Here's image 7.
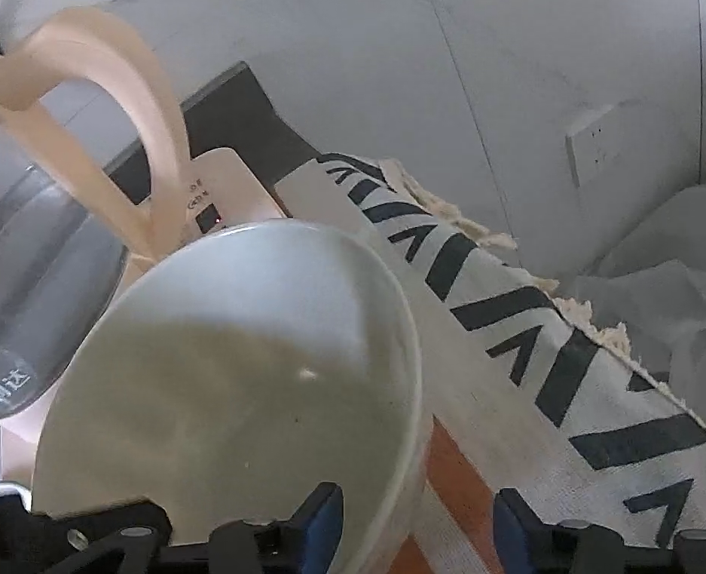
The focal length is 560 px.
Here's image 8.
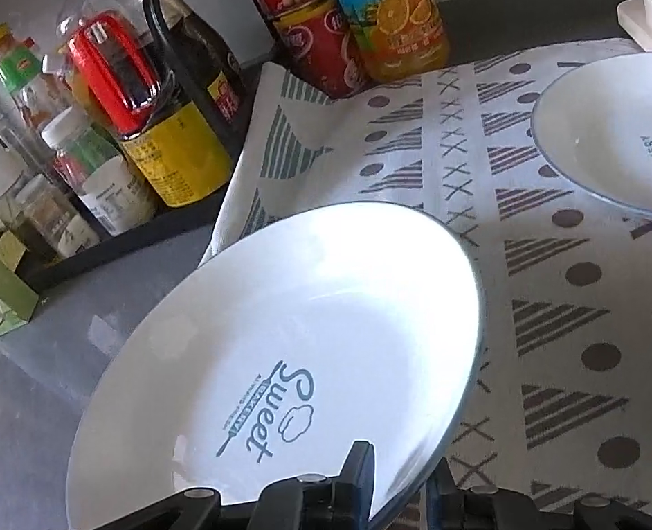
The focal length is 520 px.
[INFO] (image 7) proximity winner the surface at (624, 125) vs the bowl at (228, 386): The bowl at (228, 386).
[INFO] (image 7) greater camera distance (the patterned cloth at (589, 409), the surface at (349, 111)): The surface at (349, 111).
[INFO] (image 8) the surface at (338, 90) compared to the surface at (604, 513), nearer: The surface at (604, 513).
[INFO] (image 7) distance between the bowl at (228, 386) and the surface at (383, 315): 8.5 cm.
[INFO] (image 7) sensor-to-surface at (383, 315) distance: 16.5 cm.
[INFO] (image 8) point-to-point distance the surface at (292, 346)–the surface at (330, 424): 4.4 cm.
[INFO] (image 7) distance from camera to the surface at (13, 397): 23.9 cm.
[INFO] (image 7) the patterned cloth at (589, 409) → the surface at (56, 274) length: 23.1 cm.
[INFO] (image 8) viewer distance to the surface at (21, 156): 47.4 cm.
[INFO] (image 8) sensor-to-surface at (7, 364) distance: 46.8 cm.
